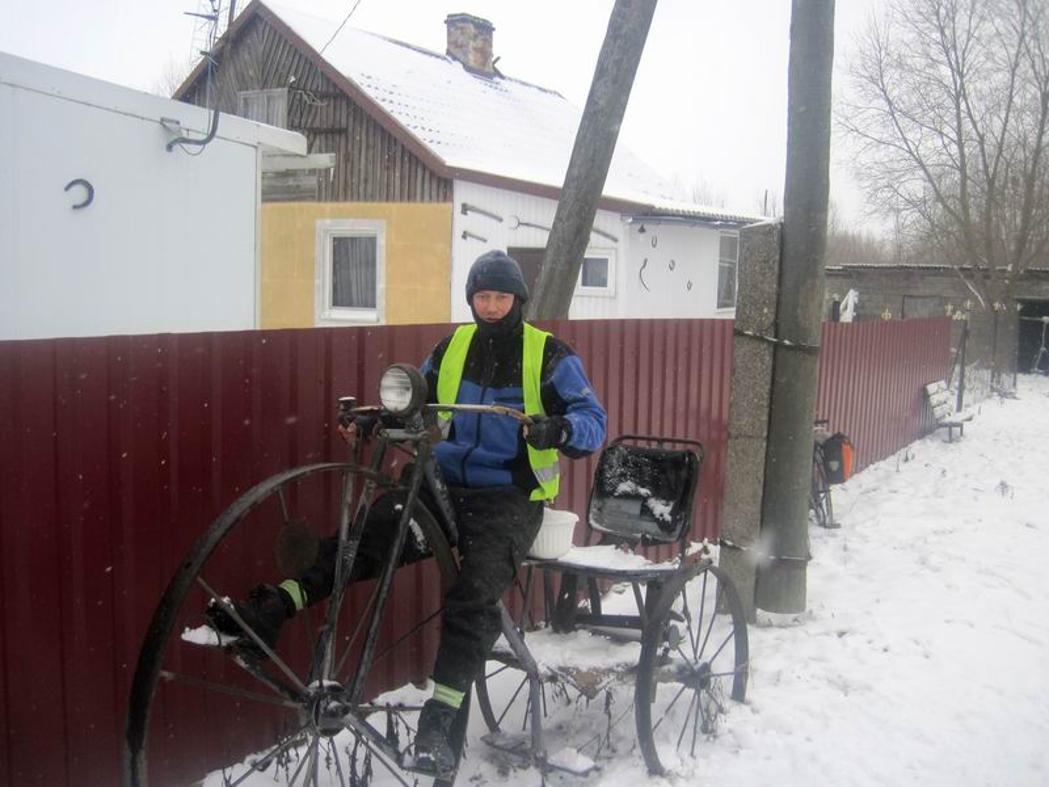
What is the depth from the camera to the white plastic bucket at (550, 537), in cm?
360.0
